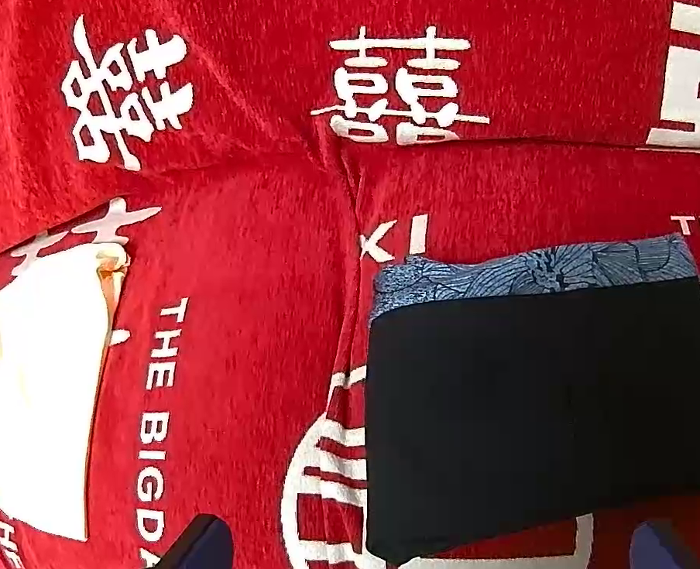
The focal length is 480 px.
Is point [114, 320] or is point [245, 387] the farther one from the camera?
Point [114, 320]

Let me know the depth of point [369, 440].
0.314 m

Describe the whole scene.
A red covering with white characters and lettering fills the view. A folded black cloth item with a blue-grey patterned band lies on the right, and a pale cream cloth item lies at the left edge. Dark tips of what look like gripper fingers show along the bottom.

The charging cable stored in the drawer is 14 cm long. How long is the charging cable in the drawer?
The charging cable is 14 cm long.

I'm checking: point [448, 71] further than 1 m from the camera? Answer yes or no.
No

please estimate depth for the spot located at [425, 8]
0.412 m

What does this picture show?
It shows two folded cloth items, one black and one cream, lying on a red covering with white characters and lettering.

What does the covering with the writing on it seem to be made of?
Soft, plush fabric

